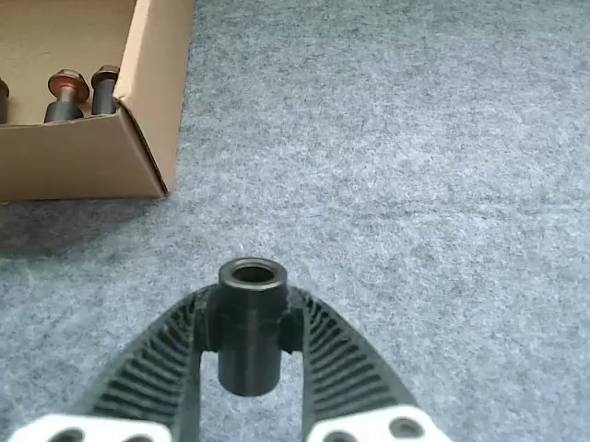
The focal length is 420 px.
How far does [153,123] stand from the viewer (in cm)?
17.6

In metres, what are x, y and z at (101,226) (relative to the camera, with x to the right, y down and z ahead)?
(-0.085, 0.007, 0.192)

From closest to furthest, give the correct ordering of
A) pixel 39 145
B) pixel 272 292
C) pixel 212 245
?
pixel 272 292 < pixel 39 145 < pixel 212 245

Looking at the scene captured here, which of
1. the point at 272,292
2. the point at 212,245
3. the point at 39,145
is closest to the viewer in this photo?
the point at 272,292

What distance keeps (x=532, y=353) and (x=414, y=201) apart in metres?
0.08

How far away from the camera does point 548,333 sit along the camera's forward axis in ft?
0.55

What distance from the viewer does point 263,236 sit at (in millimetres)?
189

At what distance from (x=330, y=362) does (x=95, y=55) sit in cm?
23.5

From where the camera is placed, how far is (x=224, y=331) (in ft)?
0.37

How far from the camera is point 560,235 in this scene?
0.19 meters

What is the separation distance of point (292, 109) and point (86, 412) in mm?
182

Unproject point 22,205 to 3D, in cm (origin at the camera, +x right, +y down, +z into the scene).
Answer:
(-12.6, -0.3, 19.9)

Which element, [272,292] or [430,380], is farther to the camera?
[430,380]

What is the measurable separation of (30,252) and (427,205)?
0.593 ft

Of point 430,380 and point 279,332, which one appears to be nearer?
point 279,332

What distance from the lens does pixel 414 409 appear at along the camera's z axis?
0.08 metres

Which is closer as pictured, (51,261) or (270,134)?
(51,261)

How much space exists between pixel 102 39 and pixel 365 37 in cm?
16.0

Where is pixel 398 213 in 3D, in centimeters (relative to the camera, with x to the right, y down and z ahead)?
(5.1, 0.0, 19.5)

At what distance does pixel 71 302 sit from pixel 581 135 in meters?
0.26

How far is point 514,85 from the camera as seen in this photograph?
0.23m

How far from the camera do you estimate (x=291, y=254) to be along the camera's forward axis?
7.28 inches

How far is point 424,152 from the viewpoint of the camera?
0.697ft
